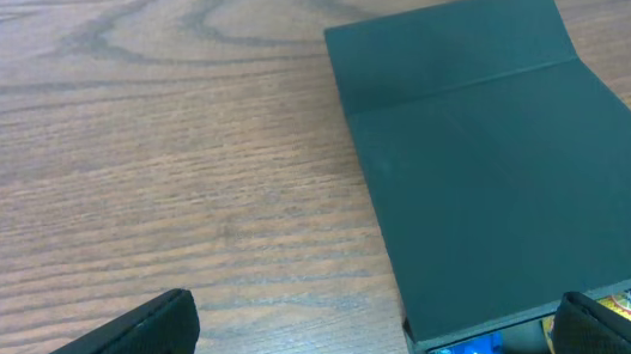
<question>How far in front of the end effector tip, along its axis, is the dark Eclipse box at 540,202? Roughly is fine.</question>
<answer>~14 centimeters</answer>
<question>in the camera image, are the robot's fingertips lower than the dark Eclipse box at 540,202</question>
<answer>yes</answer>
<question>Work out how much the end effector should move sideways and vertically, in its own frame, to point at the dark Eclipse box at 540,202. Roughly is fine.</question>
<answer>11 centimeters to the right, 5 centimeters down</answer>
